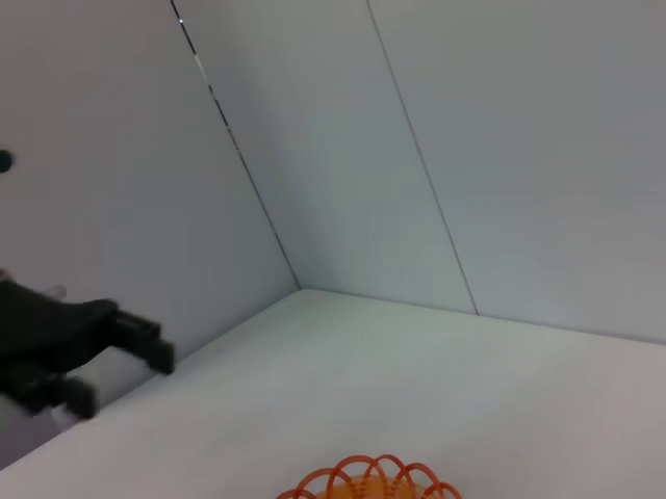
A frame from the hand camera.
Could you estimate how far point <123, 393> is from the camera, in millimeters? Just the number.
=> 884
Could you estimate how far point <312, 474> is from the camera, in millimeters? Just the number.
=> 455
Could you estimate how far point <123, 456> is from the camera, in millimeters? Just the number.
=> 702
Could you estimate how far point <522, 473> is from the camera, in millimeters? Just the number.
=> 441
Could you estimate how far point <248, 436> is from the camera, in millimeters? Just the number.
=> 636
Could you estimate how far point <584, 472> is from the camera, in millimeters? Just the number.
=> 421
